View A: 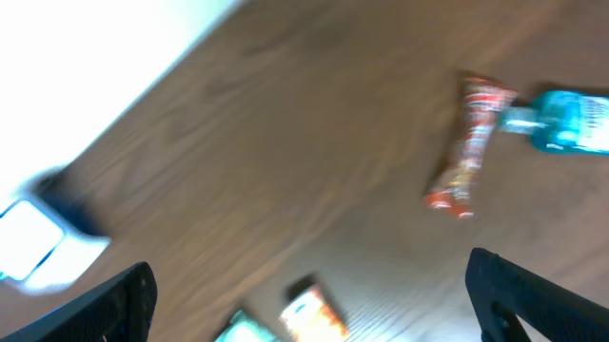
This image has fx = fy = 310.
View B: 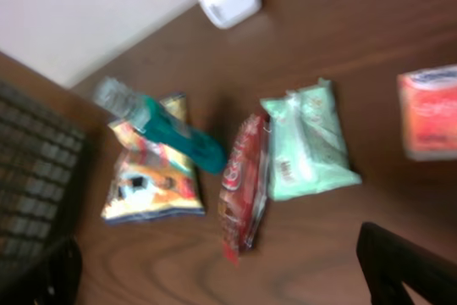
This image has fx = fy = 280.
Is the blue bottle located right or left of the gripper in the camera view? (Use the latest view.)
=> Left.
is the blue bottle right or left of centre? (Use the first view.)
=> Right.
